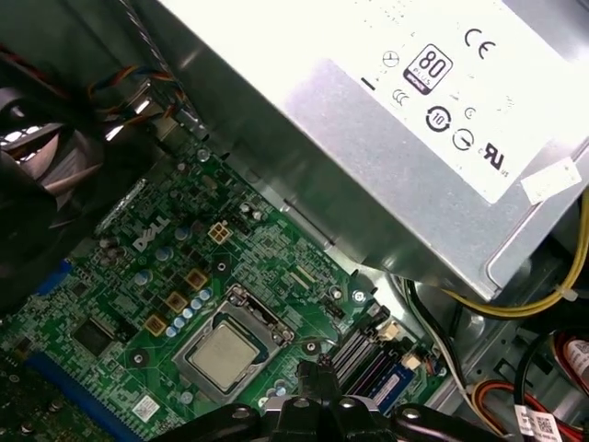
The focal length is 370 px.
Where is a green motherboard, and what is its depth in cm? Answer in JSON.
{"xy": [187, 310], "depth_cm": 21.8}
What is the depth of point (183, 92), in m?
0.17
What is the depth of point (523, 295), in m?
0.25
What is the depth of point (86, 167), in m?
0.15
